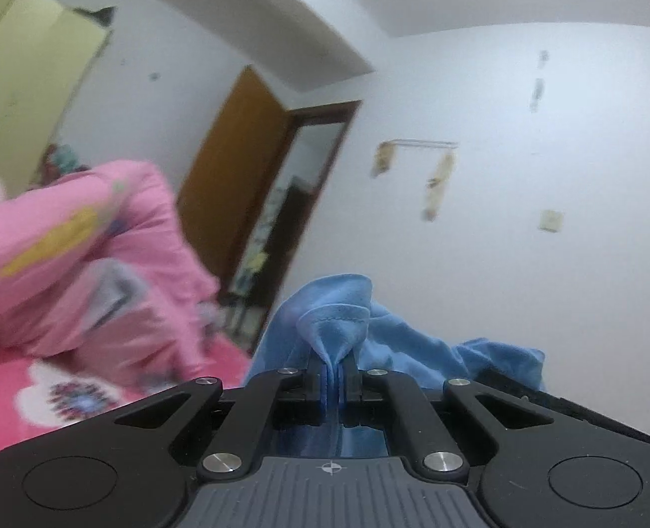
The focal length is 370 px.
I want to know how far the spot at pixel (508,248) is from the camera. About 4.6 ft
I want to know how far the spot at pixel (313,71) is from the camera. About 9.5 ft
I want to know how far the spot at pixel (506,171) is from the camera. About 4.9 ft
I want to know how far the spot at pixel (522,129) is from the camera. About 4.9 ft
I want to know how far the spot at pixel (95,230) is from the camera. About 2.0 ft
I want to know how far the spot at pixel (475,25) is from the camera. About 6.2 ft
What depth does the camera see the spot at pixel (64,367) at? About 1.8 ft
